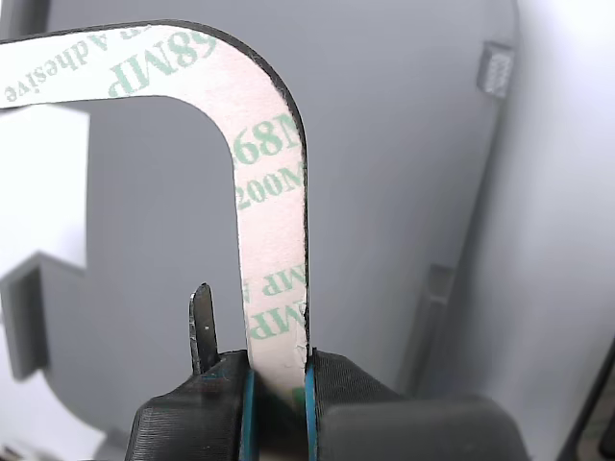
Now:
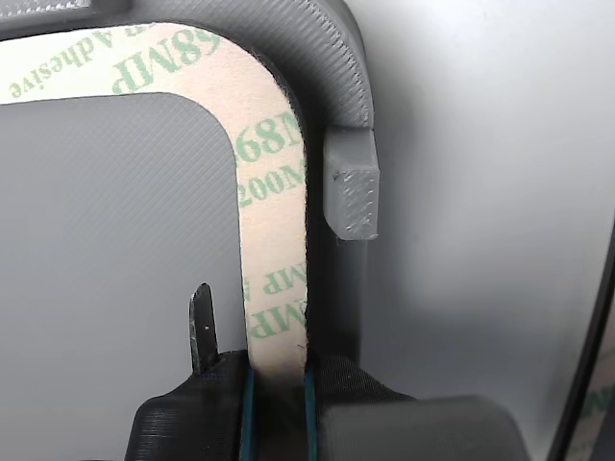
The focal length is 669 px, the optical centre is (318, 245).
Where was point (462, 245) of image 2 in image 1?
[558, 174]
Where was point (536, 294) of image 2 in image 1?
[605, 229]
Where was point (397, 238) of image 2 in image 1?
[513, 156]
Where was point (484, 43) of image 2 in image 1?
[594, 33]
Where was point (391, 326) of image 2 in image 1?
[496, 225]
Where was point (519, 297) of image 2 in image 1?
[592, 228]
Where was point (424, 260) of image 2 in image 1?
[529, 178]
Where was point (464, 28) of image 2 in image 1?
[582, 19]
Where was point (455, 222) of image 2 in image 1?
[555, 154]
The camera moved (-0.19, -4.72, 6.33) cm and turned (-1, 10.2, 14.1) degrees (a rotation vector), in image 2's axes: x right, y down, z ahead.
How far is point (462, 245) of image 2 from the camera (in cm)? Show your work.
Same point in image 1: (558, 174)
Lens distortion: too large to triangulate
Estimated depth ≈ 18.3 cm
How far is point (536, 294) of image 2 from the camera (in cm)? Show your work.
Same point in image 1: (605, 229)
Lens distortion: too large to triangulate
Estimated depth ≈ 19.1 cm
